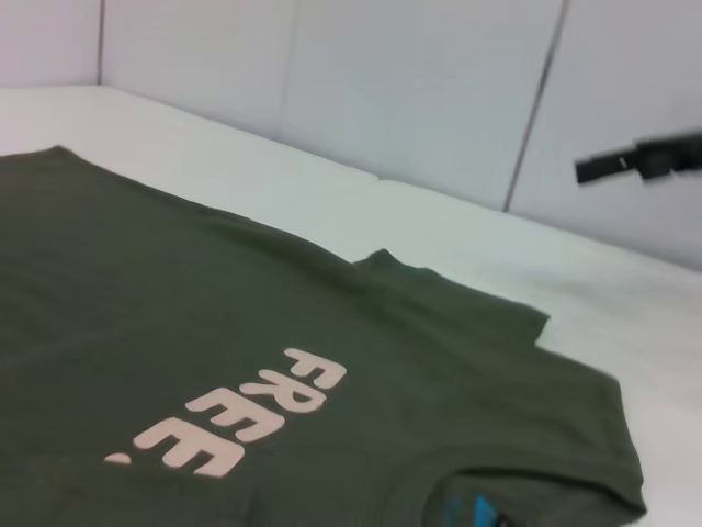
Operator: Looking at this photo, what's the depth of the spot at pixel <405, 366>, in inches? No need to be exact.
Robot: 18
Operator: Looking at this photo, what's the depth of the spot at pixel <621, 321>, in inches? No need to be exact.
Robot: 23
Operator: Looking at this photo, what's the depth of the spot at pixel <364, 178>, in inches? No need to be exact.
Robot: 35
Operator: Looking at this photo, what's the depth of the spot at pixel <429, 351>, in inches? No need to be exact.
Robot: 19
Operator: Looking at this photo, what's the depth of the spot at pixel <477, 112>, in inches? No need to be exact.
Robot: 33
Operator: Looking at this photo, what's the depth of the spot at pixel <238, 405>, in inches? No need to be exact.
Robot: 15
